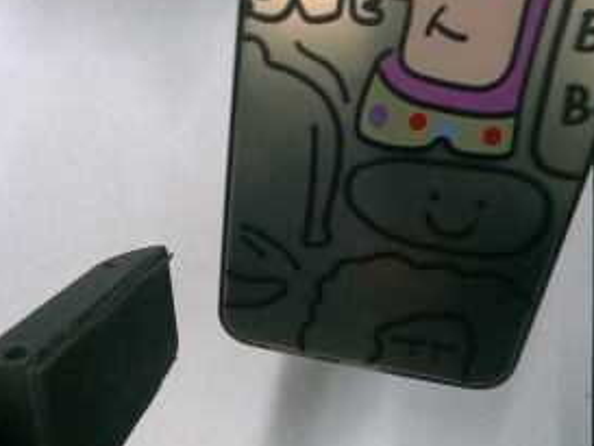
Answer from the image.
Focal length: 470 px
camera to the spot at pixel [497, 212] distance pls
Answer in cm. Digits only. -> 10.2
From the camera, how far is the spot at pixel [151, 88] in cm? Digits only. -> 22.8
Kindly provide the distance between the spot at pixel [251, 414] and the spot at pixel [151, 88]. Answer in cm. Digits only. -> 15.2
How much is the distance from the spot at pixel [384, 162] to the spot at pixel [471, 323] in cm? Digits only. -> 4.6
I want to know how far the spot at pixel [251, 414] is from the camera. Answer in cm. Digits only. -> 16.5
